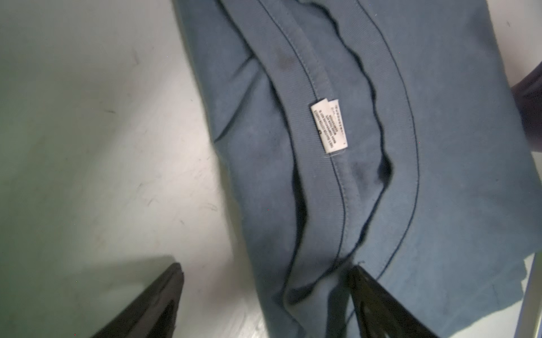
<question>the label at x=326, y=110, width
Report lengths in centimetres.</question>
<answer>1.4 cm.</answer>
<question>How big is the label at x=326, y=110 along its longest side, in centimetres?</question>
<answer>2.6 cm.</answer>
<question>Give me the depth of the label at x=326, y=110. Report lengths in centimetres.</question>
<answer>10.0 cm.</answer>
